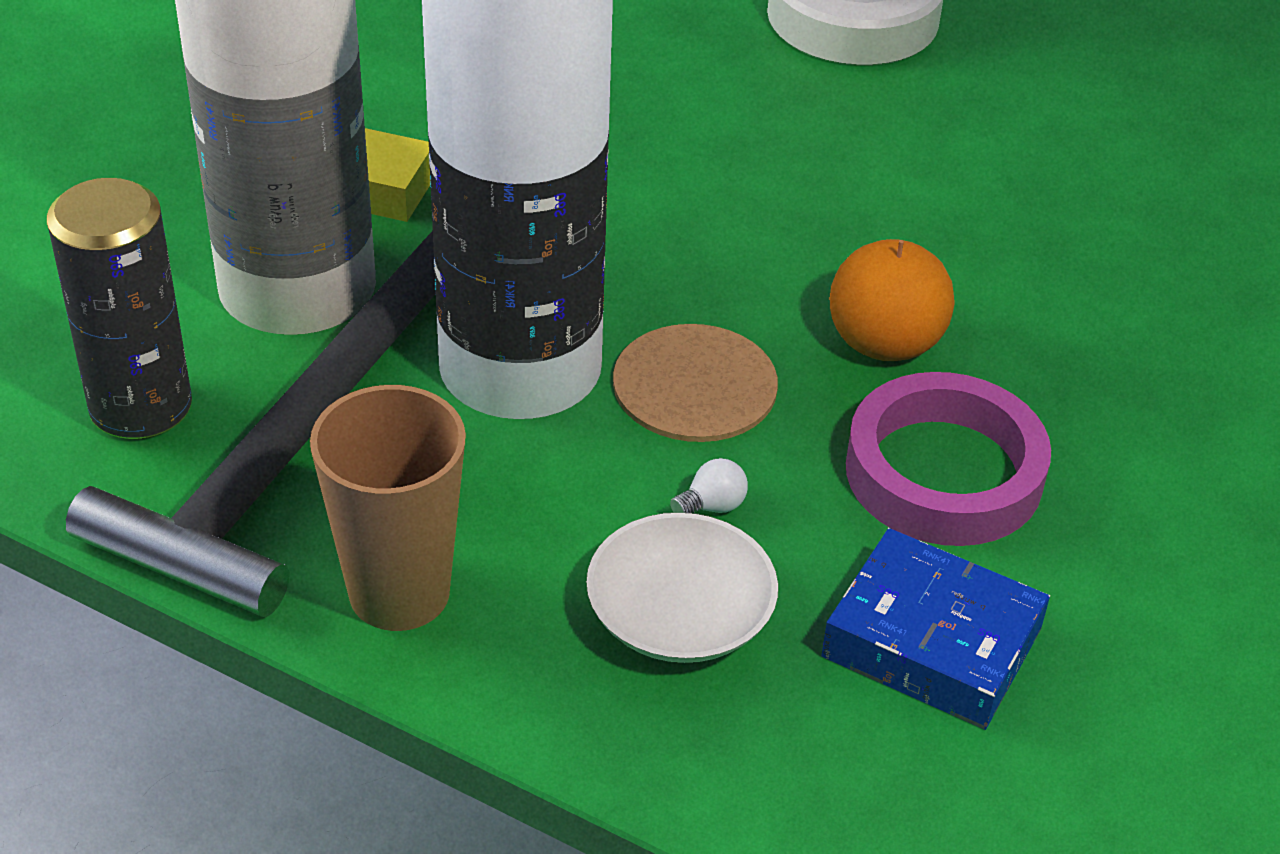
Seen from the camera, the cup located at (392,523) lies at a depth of 34.7in.
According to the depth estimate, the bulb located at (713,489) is 39.0in from the camera.
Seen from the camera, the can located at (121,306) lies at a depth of 38.0in.
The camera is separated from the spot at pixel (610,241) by 45.7in.
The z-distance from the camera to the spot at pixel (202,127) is 40.0in.
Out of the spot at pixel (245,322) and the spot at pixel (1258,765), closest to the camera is the spot at pixel (1258,765).
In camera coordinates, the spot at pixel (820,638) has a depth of 37.5in.
